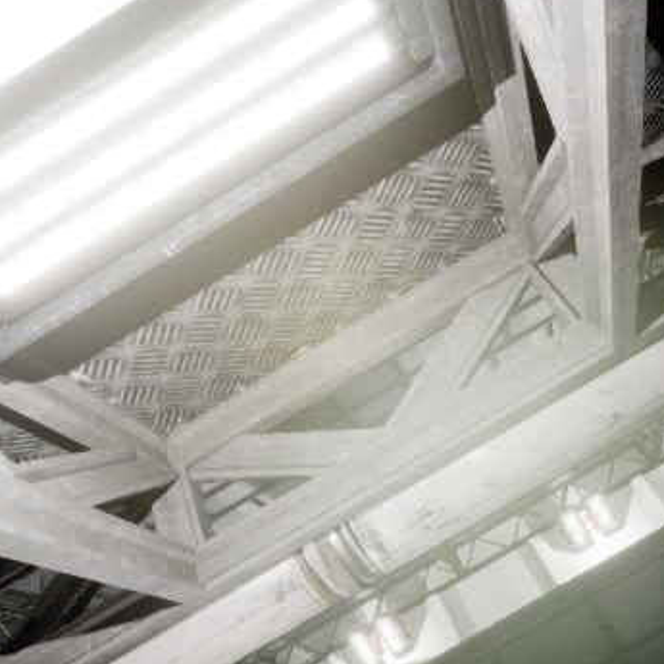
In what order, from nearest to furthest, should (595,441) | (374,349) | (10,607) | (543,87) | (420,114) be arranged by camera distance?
(543,87)
(420,114)
(595,441)
(374,349)
(10,607)

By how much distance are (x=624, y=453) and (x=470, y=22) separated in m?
21.9

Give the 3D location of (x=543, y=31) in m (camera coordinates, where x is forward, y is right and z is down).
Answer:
(1.62, 0.56, -0.79)

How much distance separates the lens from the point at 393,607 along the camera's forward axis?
69.8ft

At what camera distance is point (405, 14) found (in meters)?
1.59

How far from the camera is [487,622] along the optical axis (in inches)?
777

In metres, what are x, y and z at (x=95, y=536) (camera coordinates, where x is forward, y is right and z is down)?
(2.16, -0.80, 0.70)

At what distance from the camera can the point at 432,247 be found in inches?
109

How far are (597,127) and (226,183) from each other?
1.02 m

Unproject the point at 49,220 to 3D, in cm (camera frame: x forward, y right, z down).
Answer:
(170, -73, -29)

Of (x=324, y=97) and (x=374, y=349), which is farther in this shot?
(x=374, y=349)

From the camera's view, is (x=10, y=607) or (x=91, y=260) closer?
(x=91, y=260)

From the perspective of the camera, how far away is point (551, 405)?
8.20ft

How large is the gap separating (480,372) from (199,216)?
1243 centimetres

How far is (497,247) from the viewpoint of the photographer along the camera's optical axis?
2.85m

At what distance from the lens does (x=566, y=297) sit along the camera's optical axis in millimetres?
2602

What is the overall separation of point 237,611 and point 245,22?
223 cm

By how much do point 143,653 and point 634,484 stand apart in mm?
20836

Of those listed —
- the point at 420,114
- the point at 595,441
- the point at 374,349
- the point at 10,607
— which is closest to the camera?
the point at 420,114

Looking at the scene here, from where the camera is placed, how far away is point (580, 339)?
2474mm

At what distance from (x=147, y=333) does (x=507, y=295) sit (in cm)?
154

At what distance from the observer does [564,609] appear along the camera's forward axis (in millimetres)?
10602

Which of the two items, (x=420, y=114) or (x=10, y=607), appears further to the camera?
(x=10, y=607)
